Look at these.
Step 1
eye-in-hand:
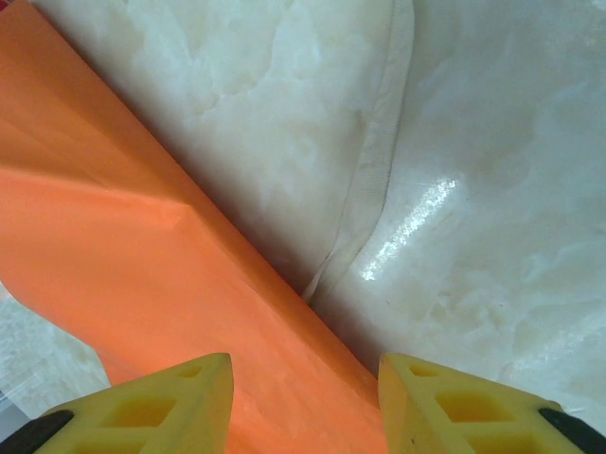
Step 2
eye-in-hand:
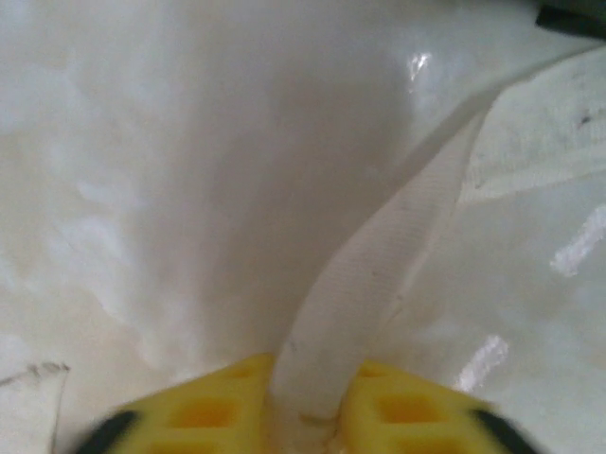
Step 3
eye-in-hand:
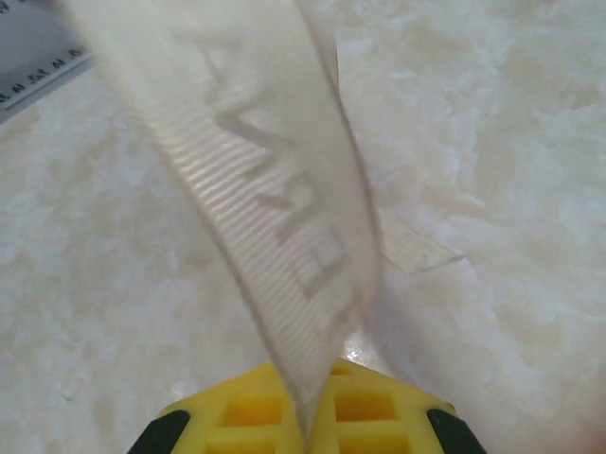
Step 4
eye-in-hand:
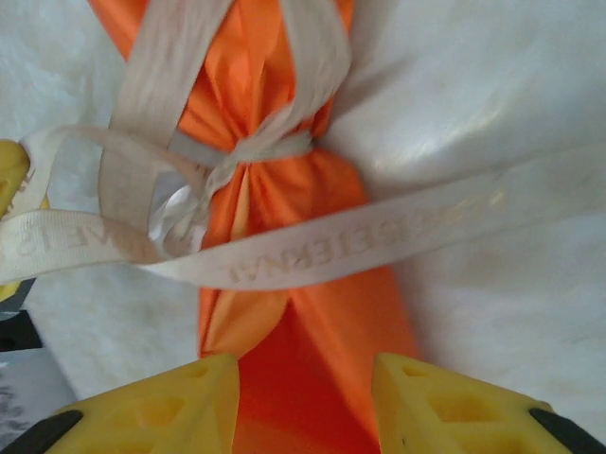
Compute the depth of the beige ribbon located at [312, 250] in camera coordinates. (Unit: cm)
14.9
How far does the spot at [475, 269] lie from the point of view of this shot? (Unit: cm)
16.3
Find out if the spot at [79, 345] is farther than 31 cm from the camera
Yes.
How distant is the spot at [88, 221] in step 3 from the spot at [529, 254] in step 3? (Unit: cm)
31.7
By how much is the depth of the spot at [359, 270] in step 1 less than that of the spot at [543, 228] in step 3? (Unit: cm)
3.4
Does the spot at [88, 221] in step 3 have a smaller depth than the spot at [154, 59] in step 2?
No.
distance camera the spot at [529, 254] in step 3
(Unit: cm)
21.1
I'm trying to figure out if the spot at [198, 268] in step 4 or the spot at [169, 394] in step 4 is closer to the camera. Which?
spot at [169, 394] in step 4
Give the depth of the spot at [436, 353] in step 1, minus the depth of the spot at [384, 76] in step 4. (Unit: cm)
2.6
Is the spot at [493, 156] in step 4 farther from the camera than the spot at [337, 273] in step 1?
No.
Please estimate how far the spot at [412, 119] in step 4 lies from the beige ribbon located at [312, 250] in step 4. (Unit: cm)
6.9
